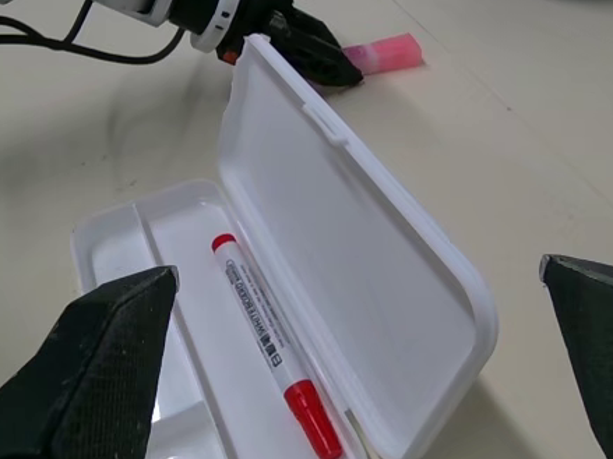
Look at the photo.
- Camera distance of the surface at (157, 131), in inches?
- About 14.6 in.
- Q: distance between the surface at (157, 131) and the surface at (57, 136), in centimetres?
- About 7.3 cm.
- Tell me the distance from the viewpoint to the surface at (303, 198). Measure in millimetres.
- About 242 mm.
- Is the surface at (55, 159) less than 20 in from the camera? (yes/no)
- Yes.
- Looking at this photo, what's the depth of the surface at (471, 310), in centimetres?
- About 14.9 cm.
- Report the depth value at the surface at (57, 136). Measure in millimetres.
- About 381 mm.
